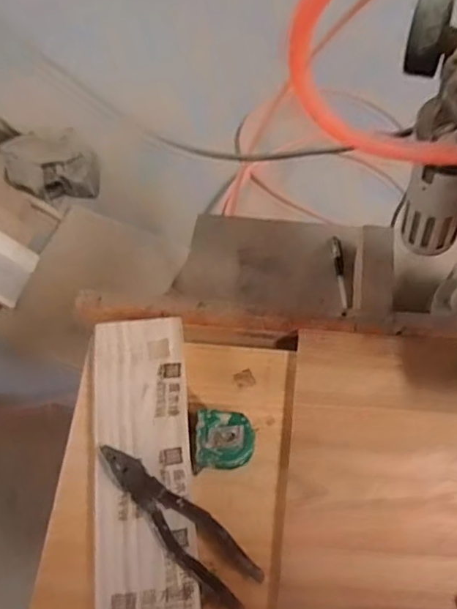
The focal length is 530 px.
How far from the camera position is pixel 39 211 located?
4.571 feet

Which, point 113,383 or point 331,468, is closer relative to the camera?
point 331,468

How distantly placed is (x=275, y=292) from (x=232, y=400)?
0.804ft

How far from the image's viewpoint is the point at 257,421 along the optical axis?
0.531 metres

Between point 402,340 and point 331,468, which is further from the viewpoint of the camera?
point 402,340

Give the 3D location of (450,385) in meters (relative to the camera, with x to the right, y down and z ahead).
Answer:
(0.226, 0.085, 0.519)

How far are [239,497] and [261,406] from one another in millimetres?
99

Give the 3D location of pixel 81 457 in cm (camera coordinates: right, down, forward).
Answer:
(-14.5, 15.7, 52.0)

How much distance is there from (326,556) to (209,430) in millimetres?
162

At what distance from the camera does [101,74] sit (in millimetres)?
1671

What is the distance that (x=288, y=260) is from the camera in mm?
785

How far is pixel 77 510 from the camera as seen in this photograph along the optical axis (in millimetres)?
494

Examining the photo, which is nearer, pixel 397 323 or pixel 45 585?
pixel 45 585

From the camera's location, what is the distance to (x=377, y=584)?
41.5 centimetres

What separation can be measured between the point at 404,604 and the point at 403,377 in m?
0.228

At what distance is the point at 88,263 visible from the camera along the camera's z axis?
1253mm

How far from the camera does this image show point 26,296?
4.018 feet

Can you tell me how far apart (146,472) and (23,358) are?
32.63 inches

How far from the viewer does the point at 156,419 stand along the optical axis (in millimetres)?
525

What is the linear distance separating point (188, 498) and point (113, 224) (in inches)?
36.79

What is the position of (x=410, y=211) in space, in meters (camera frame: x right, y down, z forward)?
(0.160, -0.071, 0.488)
